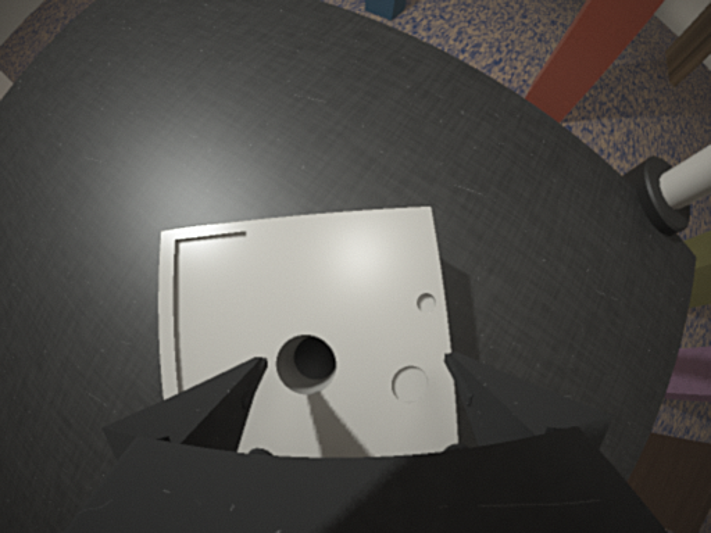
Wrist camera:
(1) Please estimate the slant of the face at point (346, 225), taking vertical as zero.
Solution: 90 degrees
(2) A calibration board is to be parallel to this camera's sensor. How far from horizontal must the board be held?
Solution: 13 degrees
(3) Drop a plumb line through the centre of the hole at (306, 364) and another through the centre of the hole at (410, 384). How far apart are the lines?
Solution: 5.2 cm
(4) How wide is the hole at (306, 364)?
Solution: 3.0 cm
